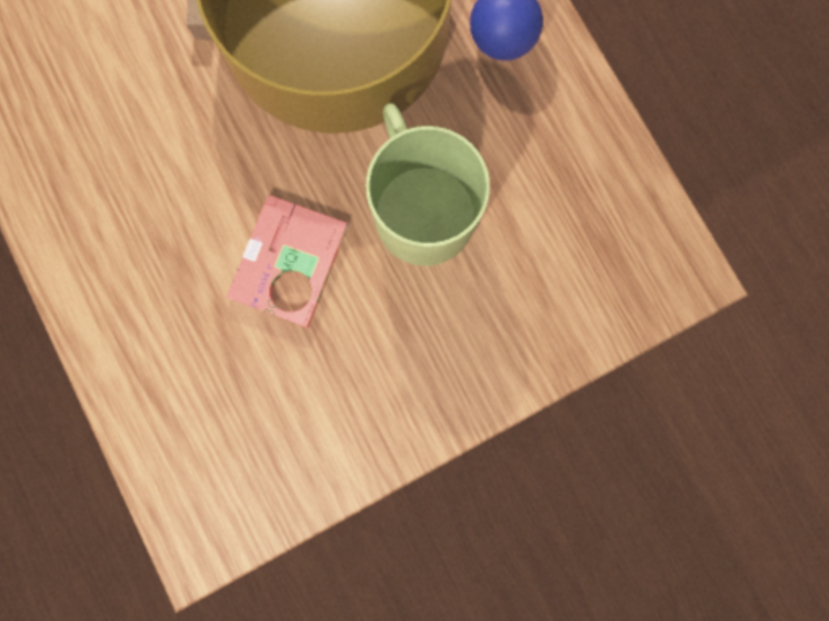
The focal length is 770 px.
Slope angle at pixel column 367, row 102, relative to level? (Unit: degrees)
90°
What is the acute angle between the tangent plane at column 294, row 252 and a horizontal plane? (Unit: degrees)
0°
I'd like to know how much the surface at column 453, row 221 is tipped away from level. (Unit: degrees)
0°
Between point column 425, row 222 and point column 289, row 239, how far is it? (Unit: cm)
12 cm
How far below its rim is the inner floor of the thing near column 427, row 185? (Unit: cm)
11 cm
